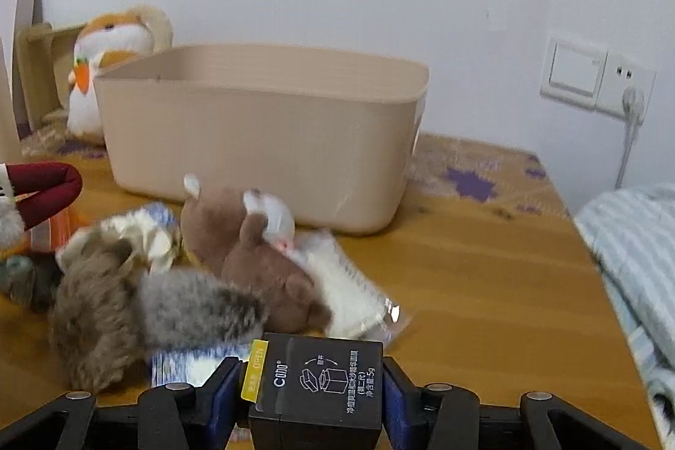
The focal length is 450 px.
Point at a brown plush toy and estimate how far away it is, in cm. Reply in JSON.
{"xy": [223, 241], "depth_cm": 26.6}
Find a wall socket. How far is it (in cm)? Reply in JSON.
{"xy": [622, 73], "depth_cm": 48.1}
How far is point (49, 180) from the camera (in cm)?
24.5
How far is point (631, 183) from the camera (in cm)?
56.2
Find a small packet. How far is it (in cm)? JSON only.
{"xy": [362, 309], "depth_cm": 27.1}
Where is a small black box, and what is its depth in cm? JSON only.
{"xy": [318, 405], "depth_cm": 11.5}
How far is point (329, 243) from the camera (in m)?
0.328
